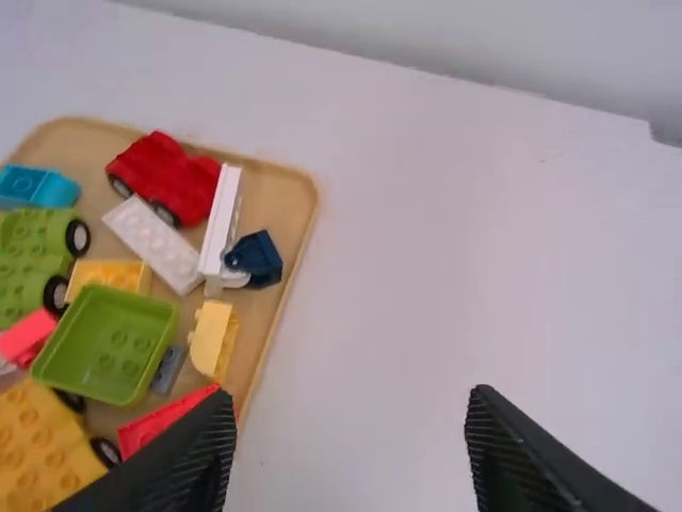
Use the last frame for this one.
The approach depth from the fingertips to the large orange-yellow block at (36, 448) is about 96 millimeters.
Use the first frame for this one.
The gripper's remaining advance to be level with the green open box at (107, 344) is 146 millimeters.
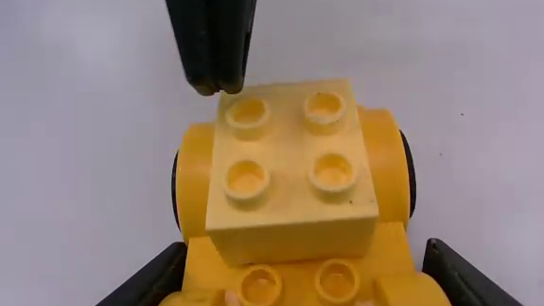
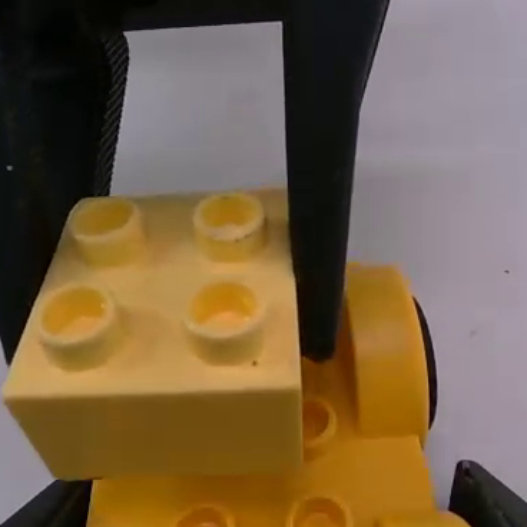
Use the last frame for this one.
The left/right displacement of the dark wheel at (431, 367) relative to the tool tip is 27 millimeters to the right.
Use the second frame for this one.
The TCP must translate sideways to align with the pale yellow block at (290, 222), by 3 millimeters to the left.
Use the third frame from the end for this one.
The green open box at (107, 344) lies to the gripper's left.
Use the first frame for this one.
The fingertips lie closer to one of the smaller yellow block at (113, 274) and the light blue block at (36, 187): the smaller yellow block.
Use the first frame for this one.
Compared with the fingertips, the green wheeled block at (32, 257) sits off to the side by 229 millimeters to the left.
